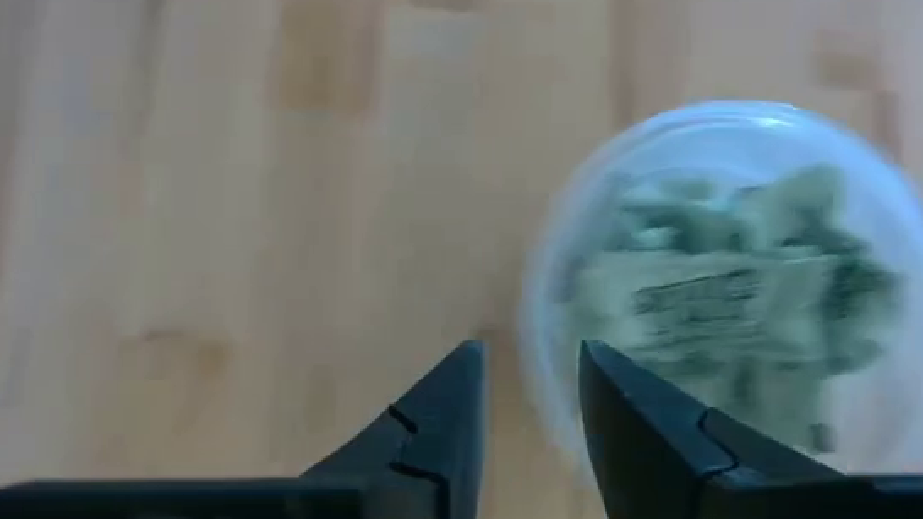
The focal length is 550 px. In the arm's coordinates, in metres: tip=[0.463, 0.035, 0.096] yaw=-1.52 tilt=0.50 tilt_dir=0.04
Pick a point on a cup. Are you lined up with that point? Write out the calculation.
Cup: pixel (891, 398)
Going straight down, the gripper lands at: (537, 369)
Error right in the image ≈ 0.089 m
Error up in the image ≈ -0.008 m
Image right, in the arm's axes = (cos(yaw), sin(yaw)) = (cos(-1.52), sin(-1.52)) = (0.051, -0.999)
Image up, in the arm's axes = (-sin(yaw), cos(yaw)) = (0.999, 0.051)
Move = error right * image right + error up * image up = 0.089 * (0.051, -0.999) + (-0.008) * (0.999, 0.051) = (-0.003, -0.089) m
Target = tip + move = (0.463, 0.035) + (-0.003, -0.089) = (0.460, -0.054) m
Distance to move = sqrt((-0.003)^2 + (-0.089)^2) = 0.089 m
Lined up (within 0.02 m)? 0.089 >= 0.02, so no
